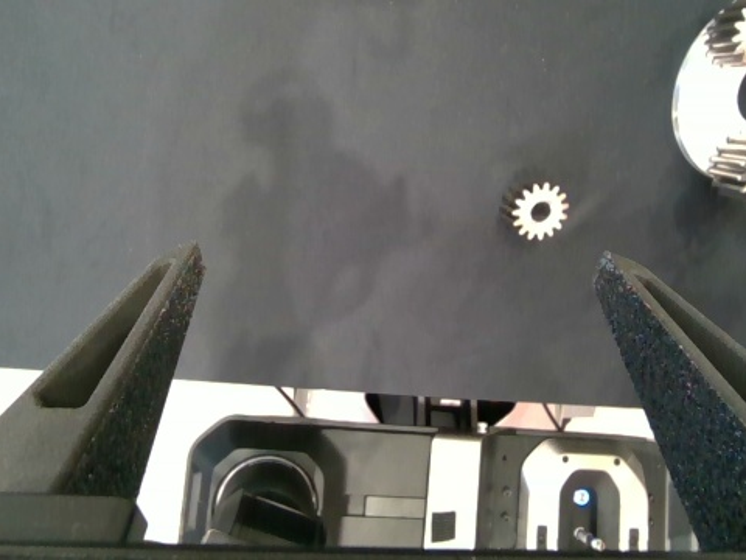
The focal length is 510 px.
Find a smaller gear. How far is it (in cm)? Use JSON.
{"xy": [535, 204], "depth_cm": 37.4}
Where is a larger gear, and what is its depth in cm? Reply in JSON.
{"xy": [742, 45], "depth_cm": 32.8}
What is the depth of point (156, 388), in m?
0.097
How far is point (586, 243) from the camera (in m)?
0.402
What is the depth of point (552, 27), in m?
0.345
